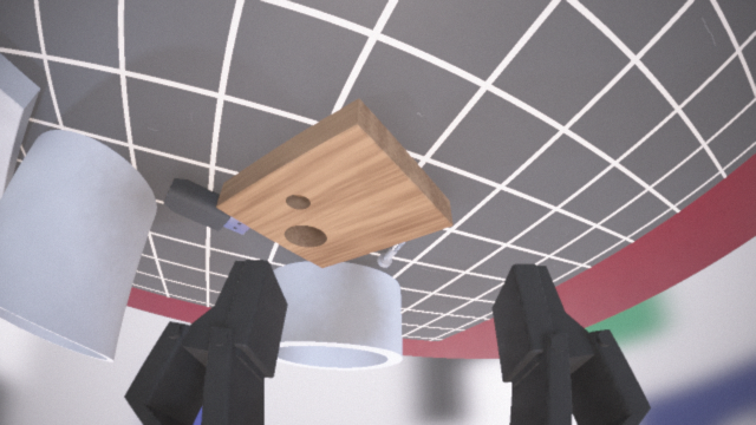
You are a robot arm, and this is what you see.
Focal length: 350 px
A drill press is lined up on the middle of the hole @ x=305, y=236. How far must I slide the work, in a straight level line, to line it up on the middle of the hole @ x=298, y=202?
2.6 centimetres
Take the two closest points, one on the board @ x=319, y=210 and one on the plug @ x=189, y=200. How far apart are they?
0.5 centimetres
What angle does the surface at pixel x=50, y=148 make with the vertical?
0°
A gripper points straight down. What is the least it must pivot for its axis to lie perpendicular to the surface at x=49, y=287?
90°
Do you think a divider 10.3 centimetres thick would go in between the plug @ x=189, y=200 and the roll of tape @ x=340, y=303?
no
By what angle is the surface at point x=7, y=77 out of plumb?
0°
